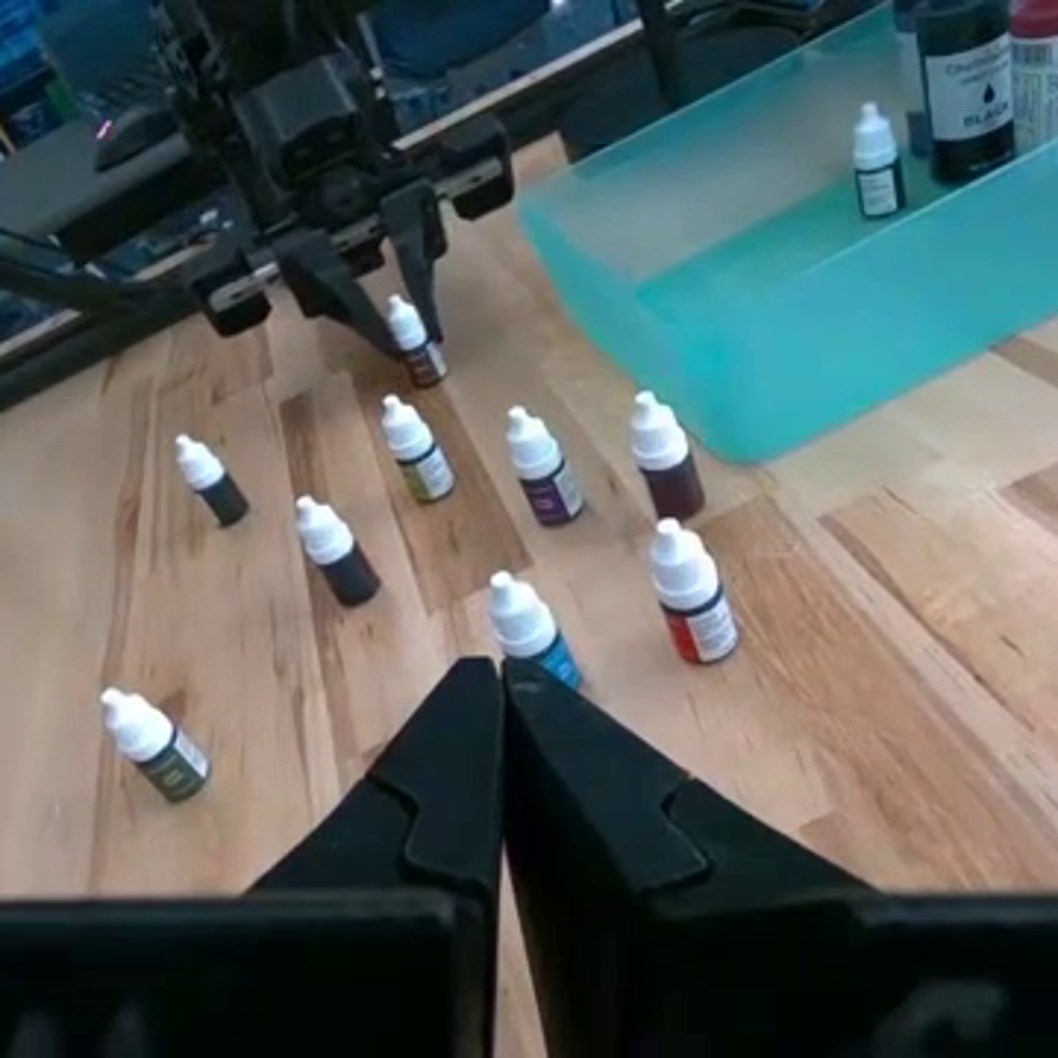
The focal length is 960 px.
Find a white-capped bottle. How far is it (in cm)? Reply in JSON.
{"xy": [409, 436], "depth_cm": 39.5}
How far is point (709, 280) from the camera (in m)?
0.455
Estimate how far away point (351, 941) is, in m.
0.034
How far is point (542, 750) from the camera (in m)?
0.080
